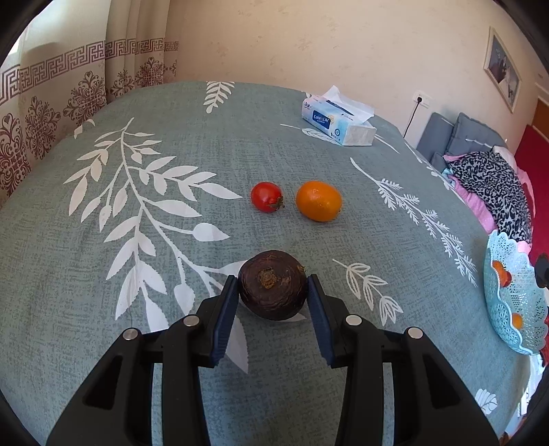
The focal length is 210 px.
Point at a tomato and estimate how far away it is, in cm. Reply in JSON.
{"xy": [266, 196], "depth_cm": 18.0}
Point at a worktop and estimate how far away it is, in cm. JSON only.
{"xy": [171, 261], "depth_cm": 13.9}
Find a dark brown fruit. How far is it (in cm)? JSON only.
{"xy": [272, 285], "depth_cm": 10.6}
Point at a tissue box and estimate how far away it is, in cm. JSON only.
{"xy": [337, 120], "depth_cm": 31.2}
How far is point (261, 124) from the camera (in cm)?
31.8
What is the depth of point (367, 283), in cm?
15.9
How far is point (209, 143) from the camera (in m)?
0.25
